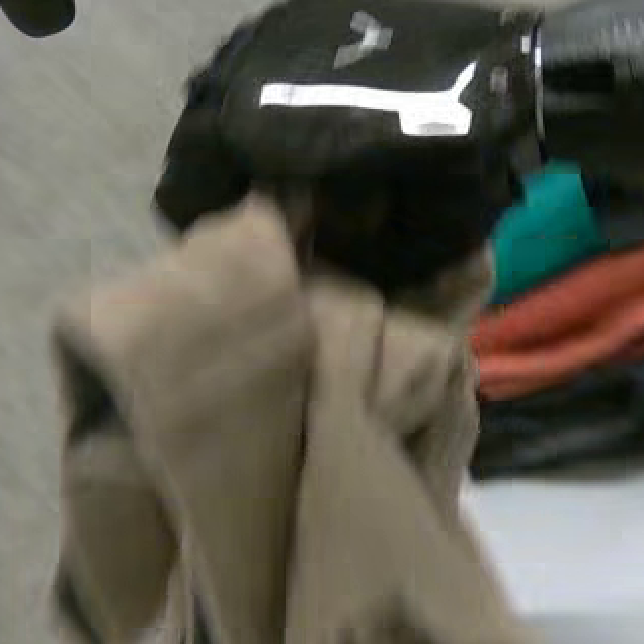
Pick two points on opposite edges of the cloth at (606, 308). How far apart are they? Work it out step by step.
True size: about 6.9 cm
Edges: (584, 266), (633, 359)
Apparent size = sqrt((633 - 584)^2 + (359 - 266)^2) = 105 px
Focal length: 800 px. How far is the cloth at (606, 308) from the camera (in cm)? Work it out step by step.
Distance from the camera = focal length * true size / apparent size = 800 * 6.9 / 105 = 52.6 cm
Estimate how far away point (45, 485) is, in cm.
62.3
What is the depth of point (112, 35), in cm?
81.4
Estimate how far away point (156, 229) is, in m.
0.78
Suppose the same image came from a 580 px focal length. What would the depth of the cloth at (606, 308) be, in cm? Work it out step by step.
Distance from the camera = focal length * true size / apparent size = 580 * 6.9 / 105 = 38.1 cm
